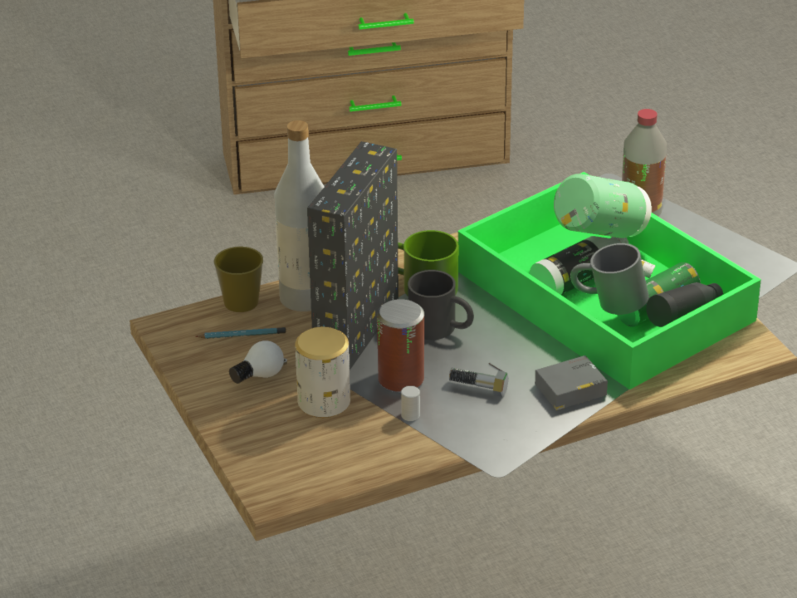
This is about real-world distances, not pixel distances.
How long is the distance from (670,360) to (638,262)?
0.148m

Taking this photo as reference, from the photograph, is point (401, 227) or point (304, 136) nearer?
point (304, 136)

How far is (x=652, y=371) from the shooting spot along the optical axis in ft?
10.111

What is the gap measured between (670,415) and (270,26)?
1.102 metres

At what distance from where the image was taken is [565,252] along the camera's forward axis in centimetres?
323.4

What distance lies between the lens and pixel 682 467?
12.832ft

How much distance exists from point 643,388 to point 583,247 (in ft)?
0.919

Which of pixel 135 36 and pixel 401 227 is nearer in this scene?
pixel 401 227

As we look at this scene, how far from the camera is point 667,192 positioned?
4652mm

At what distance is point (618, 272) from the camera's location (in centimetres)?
307.8

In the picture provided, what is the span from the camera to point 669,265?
3.299m

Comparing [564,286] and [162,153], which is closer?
[564,286]

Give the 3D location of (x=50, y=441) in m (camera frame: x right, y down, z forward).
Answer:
(-0.644, 0.263, 3.987)

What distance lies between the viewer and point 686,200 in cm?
462.5

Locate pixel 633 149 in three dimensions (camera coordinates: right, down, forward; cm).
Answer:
(36.6, -23.3, 334.7)

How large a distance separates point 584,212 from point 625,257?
9.3 cm

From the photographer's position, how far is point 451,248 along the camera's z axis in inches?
128.14
